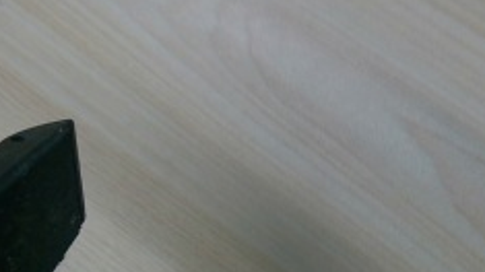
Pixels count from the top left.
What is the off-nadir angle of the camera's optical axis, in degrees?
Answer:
Approx. 12°.
